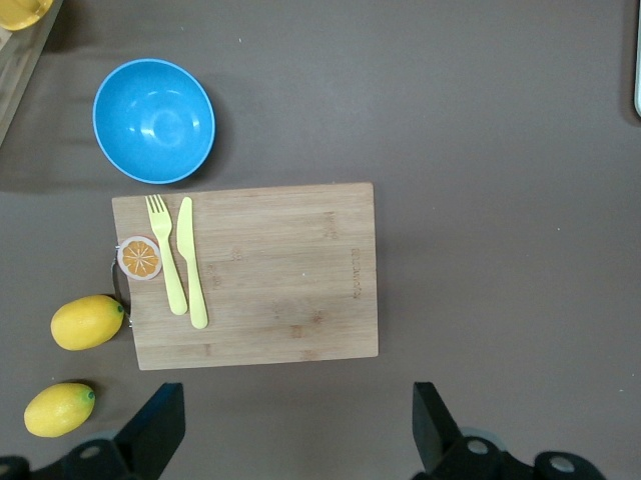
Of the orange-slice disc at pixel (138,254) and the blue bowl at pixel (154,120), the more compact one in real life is the orange-slice disc.
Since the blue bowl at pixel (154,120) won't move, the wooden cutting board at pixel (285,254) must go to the left in the image to meet it.
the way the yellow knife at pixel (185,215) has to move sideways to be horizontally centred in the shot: right.
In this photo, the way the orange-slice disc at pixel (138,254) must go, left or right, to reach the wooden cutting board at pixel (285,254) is right.
